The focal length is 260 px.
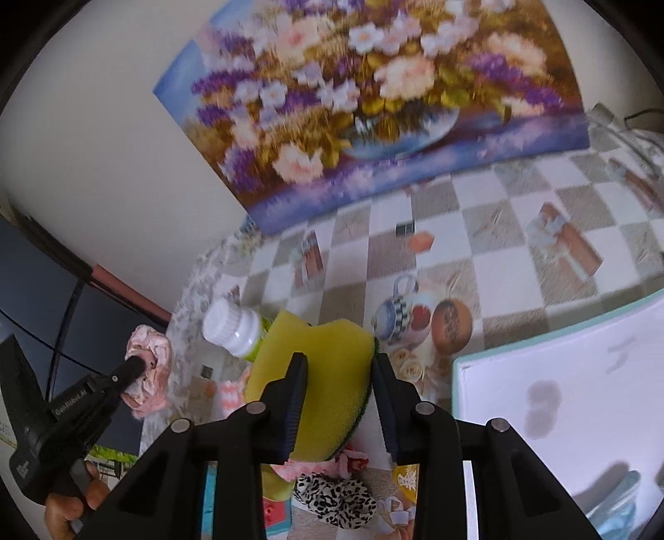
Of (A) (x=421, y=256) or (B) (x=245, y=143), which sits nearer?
(A) (x=421, y=256)

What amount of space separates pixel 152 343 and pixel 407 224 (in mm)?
308

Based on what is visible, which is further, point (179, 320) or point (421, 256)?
point (179, 320)

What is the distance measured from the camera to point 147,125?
33.9cm

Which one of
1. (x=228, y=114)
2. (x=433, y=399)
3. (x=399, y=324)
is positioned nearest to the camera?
(x=433, y=399)

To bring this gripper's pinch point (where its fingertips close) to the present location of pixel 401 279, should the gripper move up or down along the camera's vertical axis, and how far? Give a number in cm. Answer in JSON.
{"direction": "up", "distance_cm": 5.0}

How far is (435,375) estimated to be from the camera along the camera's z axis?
0.661 feet

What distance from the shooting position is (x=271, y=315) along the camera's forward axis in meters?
0.363

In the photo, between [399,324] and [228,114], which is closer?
[399,324]

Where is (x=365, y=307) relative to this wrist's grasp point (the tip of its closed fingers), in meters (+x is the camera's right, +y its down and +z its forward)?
(0.031, -0.020, 0.149)

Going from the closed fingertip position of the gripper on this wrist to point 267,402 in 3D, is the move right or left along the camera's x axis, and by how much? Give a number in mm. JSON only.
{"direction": "left", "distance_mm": 26}

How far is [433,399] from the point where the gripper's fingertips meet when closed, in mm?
116

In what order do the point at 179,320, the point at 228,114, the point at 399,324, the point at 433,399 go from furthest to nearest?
the point at 179,320
the point at 228,114
the point at 399,324
the point at 433,399

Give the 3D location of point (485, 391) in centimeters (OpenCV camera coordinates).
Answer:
(11.8, 7.8, 16.6)

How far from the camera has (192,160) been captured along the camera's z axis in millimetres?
433

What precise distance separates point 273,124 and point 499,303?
36.3 centimetres

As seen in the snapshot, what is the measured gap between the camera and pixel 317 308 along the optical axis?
318 millimetres

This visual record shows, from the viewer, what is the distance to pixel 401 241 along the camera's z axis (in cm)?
29.1

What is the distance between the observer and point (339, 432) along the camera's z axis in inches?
4.36

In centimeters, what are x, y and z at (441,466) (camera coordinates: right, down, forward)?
(2.6, 4.4, 4.9)

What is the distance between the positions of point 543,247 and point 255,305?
1.314ft

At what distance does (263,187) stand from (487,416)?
438mm

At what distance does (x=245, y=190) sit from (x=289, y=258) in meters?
0.153

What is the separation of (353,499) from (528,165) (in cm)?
41.3

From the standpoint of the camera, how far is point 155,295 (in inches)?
46.79

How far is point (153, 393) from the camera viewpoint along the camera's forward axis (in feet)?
0.525

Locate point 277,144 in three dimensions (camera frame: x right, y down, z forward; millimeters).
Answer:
(-88, -222, 329)
